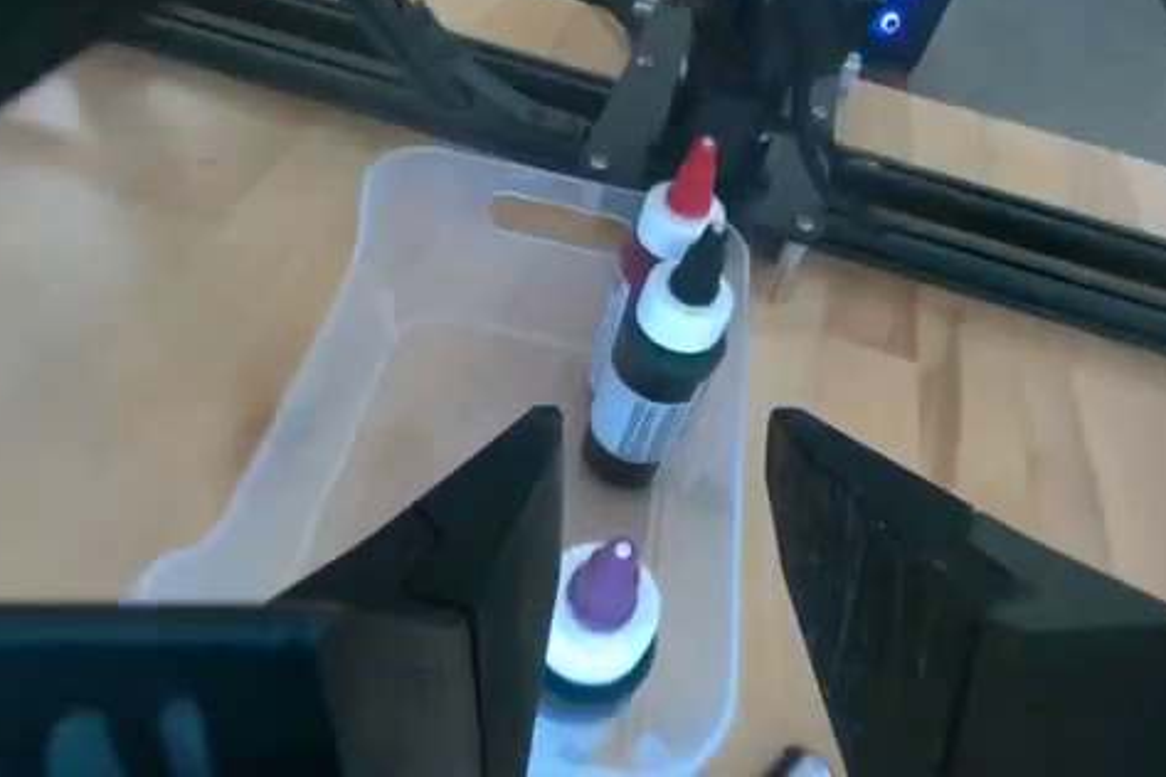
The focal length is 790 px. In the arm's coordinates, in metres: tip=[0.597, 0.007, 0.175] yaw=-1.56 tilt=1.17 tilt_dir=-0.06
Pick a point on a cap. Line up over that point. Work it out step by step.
Cap: pixel (605, 580)
Going straight down, the gripper lands at: (575, 715)
Error right in the image ≈ 0.001 m
Error up in the image ≈ 0.015 m
Image right, in the arm's axes = (cos(yaw), sin(yaw)) = (cos(-1.56), sin(-1.56)) = (0.011, -1.000)
Image up, in the arm's axes = (-sin(yaw), cos(yaw)) = (1.000, 0.011)
Move = error right × image right + error up × image up = 0.001 × (0.011, -1.000) + 0.015 × (1.000, 0.011) = (0.015, -0.001) m
New position = tip + move = (0.597, 0.007) + (0.015, -0.001) = (0.612, 0.006) m
Distance to move = √(0.015² + (-0.001)²) = 0.015 m
Lined up already (within 0.02 m)? 0.015 < 0.02, so yes
